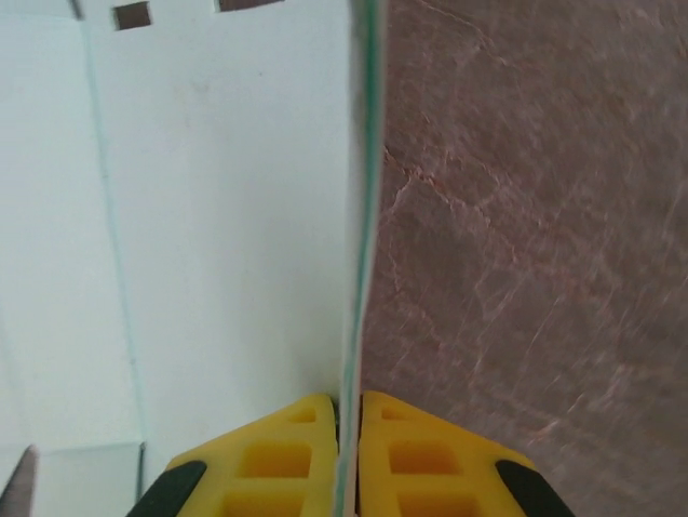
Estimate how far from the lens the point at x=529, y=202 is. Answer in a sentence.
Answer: Its depth is about 7.4 inches.
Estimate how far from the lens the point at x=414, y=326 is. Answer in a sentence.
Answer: Its depth is about 7.3 inches.
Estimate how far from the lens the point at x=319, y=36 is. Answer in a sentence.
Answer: Its depth is about 5.9 inches.
